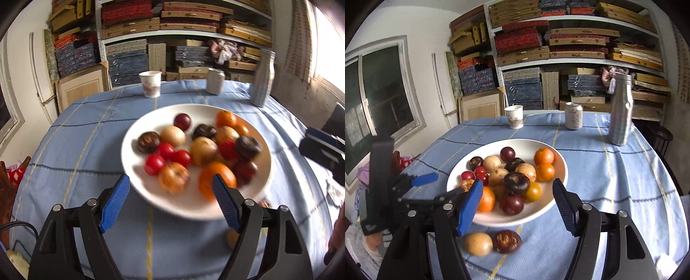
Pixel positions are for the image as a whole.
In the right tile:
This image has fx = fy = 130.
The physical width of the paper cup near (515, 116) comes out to 6 centimetres.
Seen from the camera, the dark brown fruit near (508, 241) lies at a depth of 16 centimetres.
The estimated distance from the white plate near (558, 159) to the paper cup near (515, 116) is 28 centimetres.
